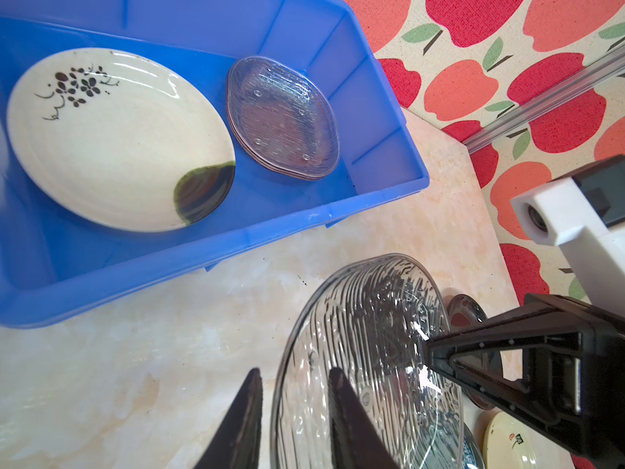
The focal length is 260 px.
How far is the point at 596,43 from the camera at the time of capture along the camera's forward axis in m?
0.56

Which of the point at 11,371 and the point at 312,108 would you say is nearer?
the point at 11,371

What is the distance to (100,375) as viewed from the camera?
165 millimetres

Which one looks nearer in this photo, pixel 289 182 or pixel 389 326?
pixel 389 326

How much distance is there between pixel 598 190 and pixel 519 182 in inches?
26.76

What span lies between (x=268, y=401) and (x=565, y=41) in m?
0.80

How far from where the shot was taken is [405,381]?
0.17 metres

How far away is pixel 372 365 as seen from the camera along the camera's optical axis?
15.5cm

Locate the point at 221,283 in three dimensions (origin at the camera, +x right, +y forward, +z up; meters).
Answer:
(-0.082, 0.231, -0.040)

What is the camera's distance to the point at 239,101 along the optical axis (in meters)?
0.28

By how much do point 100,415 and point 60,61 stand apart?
23.3 cm

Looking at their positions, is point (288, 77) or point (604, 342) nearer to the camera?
point (604, 342)

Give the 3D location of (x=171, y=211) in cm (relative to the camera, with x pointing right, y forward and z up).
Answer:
(-11.6, 20.8, 1.8)

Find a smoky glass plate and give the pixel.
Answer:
[281,118]

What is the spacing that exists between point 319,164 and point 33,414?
0.985ft

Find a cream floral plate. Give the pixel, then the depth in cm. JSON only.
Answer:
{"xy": [117, 141], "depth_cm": 20.1}

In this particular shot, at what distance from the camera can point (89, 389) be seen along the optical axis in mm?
160

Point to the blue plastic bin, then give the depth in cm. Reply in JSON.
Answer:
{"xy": [332, 215], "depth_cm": 19.7}

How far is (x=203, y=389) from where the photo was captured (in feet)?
0.65

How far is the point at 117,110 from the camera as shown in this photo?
0.21m
